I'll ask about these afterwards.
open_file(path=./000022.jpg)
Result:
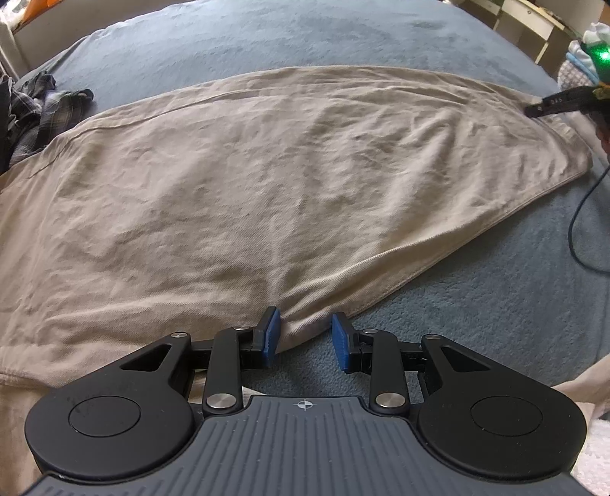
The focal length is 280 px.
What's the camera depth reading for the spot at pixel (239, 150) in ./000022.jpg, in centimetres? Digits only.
20.5
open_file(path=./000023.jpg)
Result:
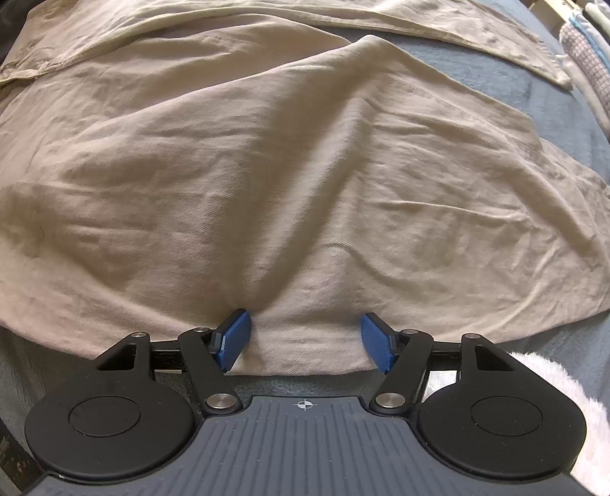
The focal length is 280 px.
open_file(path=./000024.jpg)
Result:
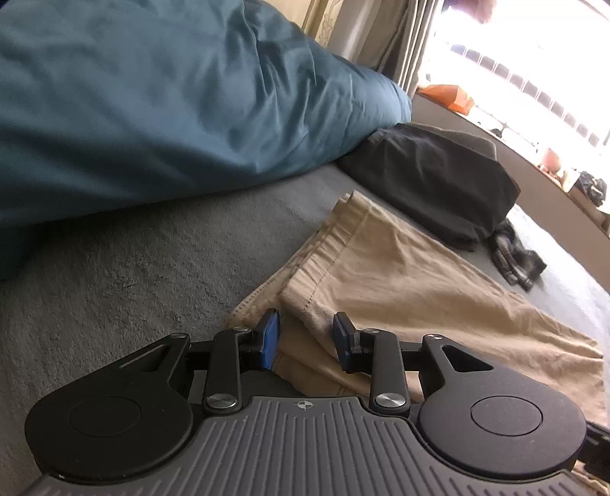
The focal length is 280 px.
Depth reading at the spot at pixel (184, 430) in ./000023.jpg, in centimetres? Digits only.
5.1
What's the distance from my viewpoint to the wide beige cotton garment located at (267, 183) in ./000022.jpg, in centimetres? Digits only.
19.4
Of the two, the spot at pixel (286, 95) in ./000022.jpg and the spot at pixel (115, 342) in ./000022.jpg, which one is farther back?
spot at pixel (286, 95) in ./000022.jpg
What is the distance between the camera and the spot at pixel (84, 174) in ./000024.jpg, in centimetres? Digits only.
13.1
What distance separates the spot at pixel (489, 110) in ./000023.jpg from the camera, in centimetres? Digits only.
20.1
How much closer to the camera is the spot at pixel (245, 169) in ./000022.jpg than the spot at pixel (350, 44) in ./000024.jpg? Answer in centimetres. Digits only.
96.0
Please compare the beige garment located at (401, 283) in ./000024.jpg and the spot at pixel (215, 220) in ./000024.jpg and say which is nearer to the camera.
beige garment located at (401, 283) in ./000024.jpg
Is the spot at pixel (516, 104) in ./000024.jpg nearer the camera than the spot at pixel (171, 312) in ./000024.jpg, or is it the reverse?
spot at pixel (171, 312) in ./000024.jpg
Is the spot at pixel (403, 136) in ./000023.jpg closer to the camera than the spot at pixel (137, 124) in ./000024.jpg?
no
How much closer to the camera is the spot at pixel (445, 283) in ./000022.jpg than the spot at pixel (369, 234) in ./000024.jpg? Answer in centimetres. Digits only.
6.3
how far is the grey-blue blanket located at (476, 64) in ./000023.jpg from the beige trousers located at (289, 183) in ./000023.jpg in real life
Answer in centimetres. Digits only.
26.6
